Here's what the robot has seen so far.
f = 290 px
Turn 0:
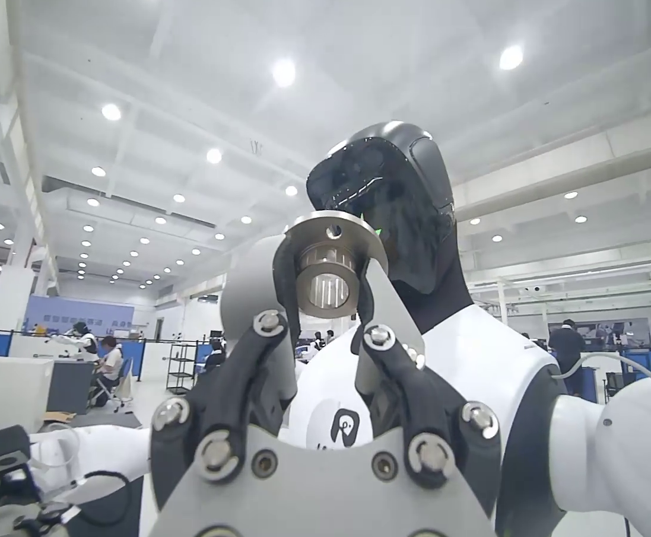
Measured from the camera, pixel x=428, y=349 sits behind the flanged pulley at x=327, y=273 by 0.17 m.
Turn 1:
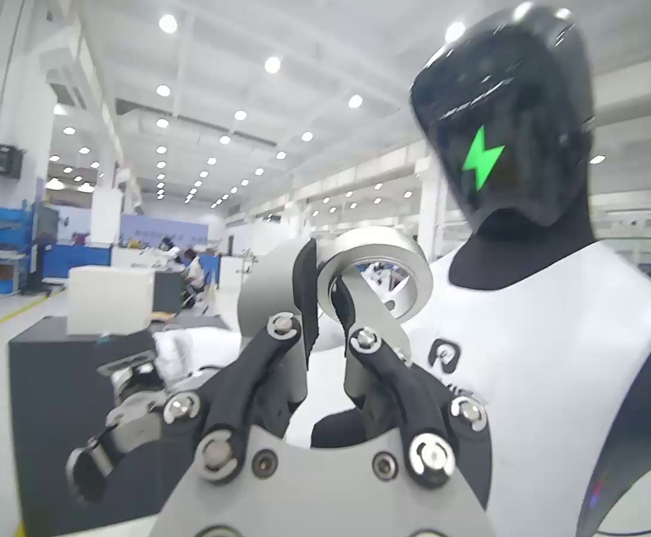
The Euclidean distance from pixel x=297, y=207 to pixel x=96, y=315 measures 7.43 m.
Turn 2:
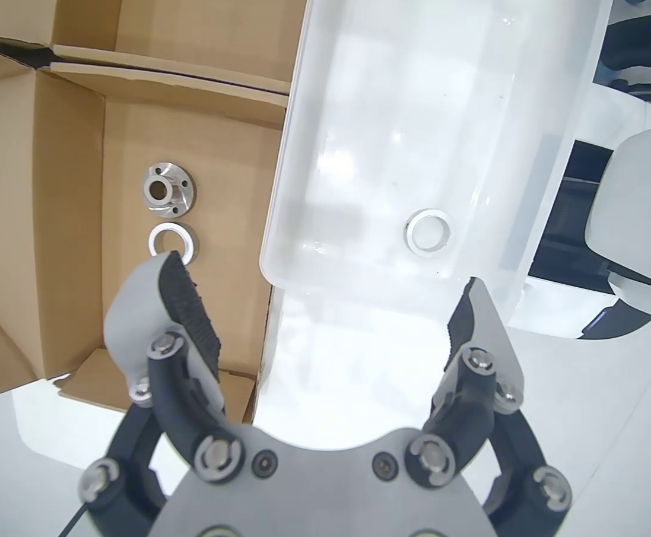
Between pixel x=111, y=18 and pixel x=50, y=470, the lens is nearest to pixel x=111, y=18.
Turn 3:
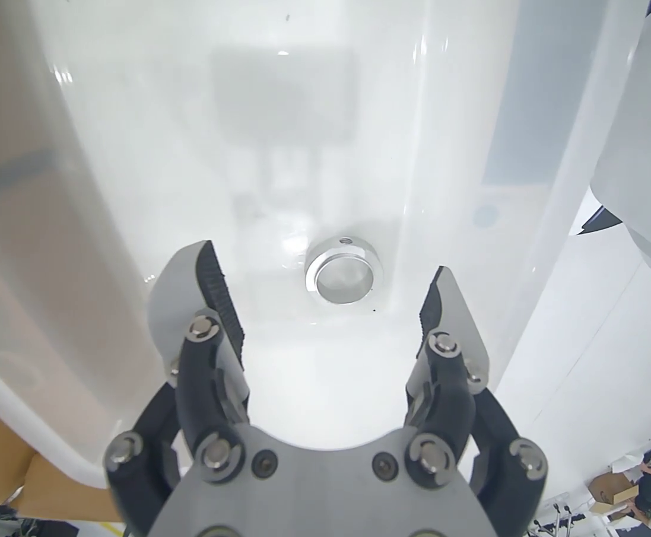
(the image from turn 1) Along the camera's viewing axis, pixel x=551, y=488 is 0.21 m out.
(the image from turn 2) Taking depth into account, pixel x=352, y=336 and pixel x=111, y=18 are 0.41 m apart.
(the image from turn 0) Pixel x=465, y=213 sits 5.34 m from the camera.
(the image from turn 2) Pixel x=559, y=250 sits 0.64 m from the camera.
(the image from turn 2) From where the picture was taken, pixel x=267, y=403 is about 0.35 m away.
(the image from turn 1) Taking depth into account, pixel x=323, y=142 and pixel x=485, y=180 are 7.52 m apart.
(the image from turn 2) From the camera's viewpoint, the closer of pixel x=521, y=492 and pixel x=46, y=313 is pixel x=521, y=492.
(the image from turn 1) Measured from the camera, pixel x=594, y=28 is 3.37 m away.
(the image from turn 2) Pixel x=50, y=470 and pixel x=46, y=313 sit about 1.91 m from each other.
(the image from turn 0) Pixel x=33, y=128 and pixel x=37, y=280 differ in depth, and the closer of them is pixel x=33, y=128.
